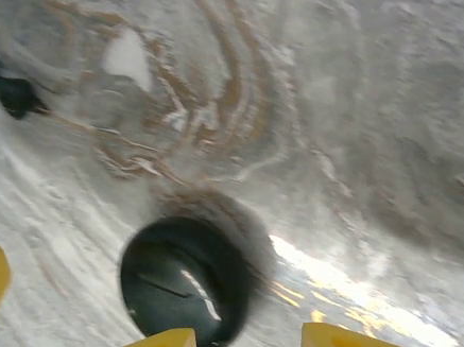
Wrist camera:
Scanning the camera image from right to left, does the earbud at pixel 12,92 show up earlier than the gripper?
no
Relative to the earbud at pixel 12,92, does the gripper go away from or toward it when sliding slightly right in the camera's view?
away from
